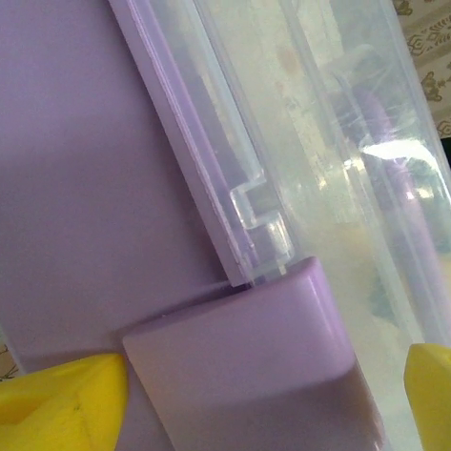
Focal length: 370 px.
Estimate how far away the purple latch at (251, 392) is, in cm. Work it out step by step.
Real span ≈ 4.9 cm
Endpoints: (164, 427), (353, 353)
Span in the image = √((353 − 164)² + (427 − 353)²) = 203 px
Depth = focal length × real span / span in the image = 370 × 4.9 / 203 = 8.9 cm
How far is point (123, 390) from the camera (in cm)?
9.1
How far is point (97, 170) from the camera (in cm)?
8.2
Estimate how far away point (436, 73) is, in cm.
57.2
